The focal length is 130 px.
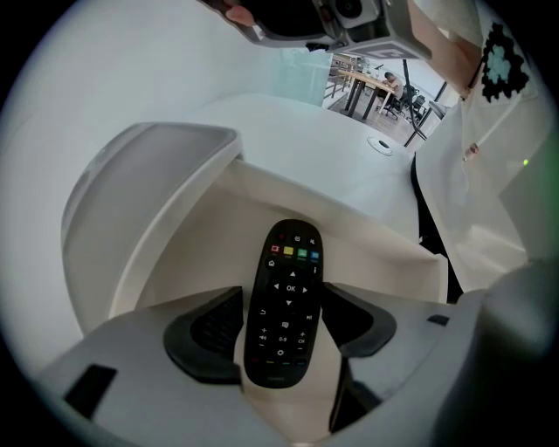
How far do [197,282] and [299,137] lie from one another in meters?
0.249

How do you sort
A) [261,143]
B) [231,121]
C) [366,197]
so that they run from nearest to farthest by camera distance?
[366,197] → [261,143] → [231,121]

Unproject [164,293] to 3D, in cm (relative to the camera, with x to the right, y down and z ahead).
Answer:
(-11.7, 7.2, 9.8)

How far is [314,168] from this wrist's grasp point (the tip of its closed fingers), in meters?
0.145

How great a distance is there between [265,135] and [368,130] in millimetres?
257

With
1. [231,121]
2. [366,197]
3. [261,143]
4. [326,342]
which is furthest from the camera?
[231,121]

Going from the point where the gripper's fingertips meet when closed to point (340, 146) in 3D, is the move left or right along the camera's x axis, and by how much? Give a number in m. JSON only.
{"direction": "right", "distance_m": 0.097}

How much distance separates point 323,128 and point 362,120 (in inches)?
100.34

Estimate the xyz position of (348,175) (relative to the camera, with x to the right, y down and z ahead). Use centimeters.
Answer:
(9.9, -6.9, 17.1)

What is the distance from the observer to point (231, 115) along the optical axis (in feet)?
0.759

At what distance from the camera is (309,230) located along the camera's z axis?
12.2 cm

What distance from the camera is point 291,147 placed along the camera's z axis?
18.6cm

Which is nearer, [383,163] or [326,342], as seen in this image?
[326,342]

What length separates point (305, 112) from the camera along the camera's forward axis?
0.252 metres

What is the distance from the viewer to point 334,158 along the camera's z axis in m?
0.184

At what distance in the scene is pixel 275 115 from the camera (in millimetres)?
234

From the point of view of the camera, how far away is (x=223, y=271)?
4.48 inches

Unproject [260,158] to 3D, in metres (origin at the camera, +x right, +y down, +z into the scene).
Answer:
(-0.027, -0.089, 0.170)

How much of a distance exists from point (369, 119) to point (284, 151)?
2.932 meters

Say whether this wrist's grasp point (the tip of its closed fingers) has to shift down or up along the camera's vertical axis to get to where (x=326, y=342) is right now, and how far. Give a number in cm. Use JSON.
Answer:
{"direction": "down", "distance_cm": 6.9}

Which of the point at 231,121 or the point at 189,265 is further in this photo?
the point at 231,121

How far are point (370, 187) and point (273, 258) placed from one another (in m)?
0.169

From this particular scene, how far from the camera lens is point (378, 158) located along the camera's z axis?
7.89 inches

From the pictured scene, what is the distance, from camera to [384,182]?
0.174m

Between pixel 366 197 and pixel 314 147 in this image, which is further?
pixel 314 147

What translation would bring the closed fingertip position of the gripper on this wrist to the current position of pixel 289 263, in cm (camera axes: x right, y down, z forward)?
(0.0, -1.9, -0.1)

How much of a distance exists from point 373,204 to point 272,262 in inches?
5.83
